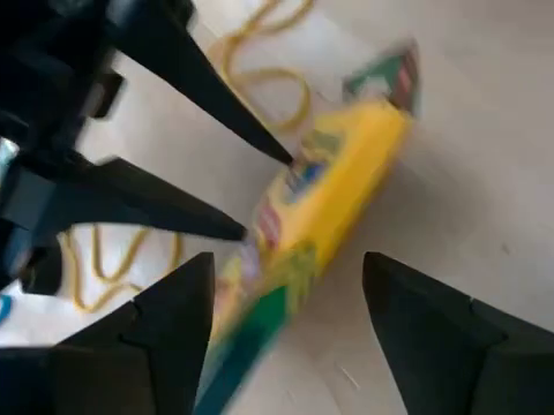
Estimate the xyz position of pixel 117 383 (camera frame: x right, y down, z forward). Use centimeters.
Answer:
(-2.0, 2.2, 4.6)

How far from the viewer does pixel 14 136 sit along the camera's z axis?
11.6 centimetres

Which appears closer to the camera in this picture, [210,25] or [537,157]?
[537,157]

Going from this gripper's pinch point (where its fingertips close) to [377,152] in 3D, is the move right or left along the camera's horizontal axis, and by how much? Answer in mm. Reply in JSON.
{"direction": "right", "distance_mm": 21}

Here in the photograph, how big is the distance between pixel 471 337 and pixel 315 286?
0.263 ft

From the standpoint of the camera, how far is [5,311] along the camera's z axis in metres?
0.290

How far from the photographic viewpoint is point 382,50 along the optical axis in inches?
6.14

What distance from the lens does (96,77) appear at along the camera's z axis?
126mm

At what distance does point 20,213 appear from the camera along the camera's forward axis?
0.424ft

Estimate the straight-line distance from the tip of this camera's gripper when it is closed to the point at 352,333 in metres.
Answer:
0.037

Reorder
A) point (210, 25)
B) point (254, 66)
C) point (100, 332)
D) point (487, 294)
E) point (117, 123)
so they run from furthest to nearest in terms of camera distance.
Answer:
point (117, 123)
point (210, 25)
point (254, 66)
point (487, 294)
point (100, 332)

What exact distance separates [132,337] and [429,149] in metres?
0.113

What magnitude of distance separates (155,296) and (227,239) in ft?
0.261

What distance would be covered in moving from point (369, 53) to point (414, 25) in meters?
0.019

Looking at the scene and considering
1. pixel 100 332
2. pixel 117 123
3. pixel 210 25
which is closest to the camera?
pixel 100 332

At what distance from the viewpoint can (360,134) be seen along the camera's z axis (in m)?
0.097

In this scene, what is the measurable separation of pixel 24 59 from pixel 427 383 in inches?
5.38

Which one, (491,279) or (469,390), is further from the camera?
(491,279)

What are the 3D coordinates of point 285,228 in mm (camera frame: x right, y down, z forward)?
(2, 6, 108)

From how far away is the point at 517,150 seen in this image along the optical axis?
11.7cm

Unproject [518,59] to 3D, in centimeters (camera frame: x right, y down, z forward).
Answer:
(7.8, -4.8, 12.4)

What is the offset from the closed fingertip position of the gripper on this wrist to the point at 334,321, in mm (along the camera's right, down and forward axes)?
(15, 22, 24)

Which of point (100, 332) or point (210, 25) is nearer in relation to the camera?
point (100, 332)

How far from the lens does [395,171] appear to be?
137mm

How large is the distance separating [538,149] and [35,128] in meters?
0.155

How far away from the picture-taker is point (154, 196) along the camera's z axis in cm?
14.5

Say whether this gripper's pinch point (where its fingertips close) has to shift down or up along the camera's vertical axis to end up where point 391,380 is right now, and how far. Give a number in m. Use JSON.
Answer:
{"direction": "down", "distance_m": 0.036}
